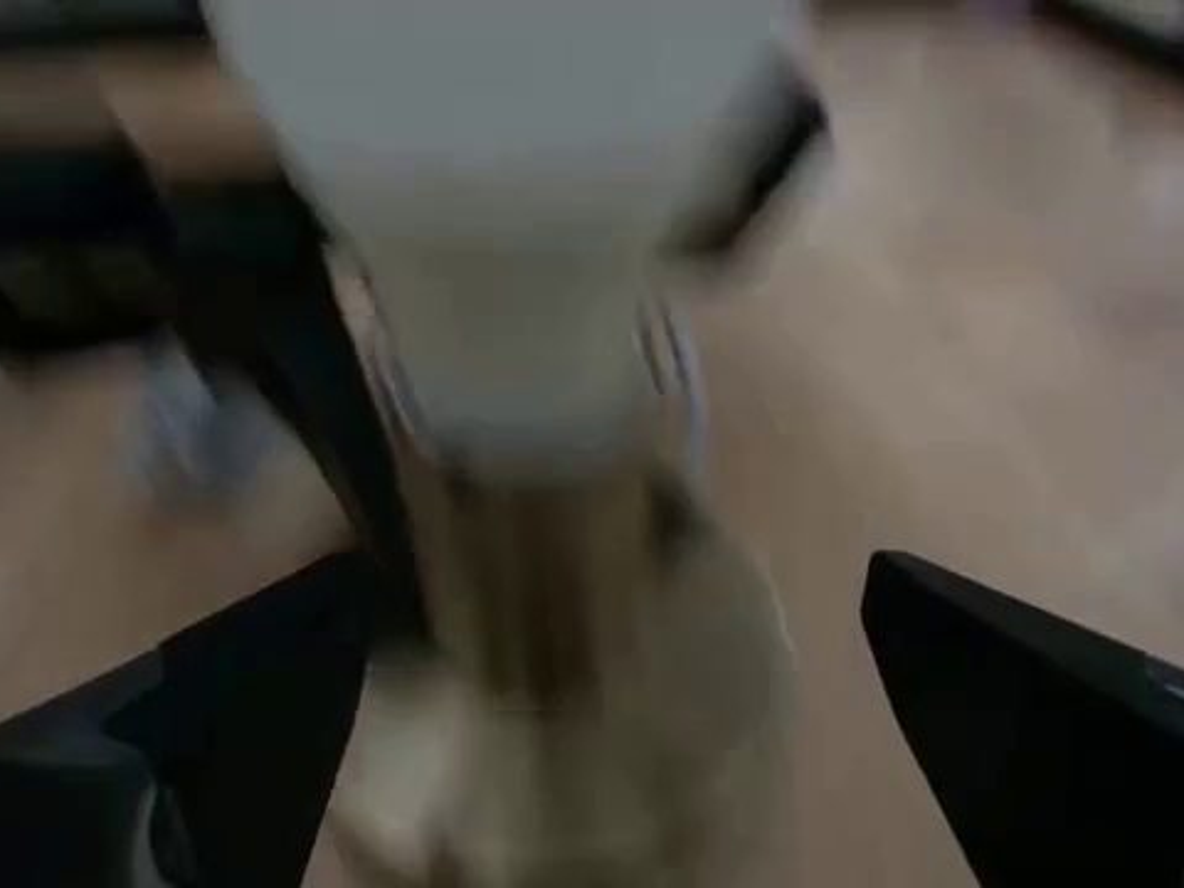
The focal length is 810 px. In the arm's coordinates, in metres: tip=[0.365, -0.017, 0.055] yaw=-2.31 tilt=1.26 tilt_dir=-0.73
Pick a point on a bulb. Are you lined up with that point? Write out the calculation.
Bulb: pixel (482, 201)
Where the gripper would land if lowered vertically: (609, 792)
Offset right in the picture ≈ -0.014 m
Offset up in the picture ≈ -0.001 m
Picture right, in the arm's axes = (cos(yaw), sin(yaw)) = (cos(-2.31), sin(-2.31)) = (-0.674, -0.739)
Picture up, in the arm's axes = (-sin(yaw), cos(yaw)) = (0.739, -0.674)
Move = offset right × picture right + offset up × picture up = -0.014 × (-0.674, -0.739) + (-0.001) × (0.739, -0.674) = (0.009, 0.011) m
Target = tip + move = (0.365, -0.017) + (0.009, 0.011) = (0.374, -0.006) m
Length of the move = √(0.009² + 0.011²) = 0.014 m
Lined up (within 0.02 m)? 0.014 < 0.02, so yes
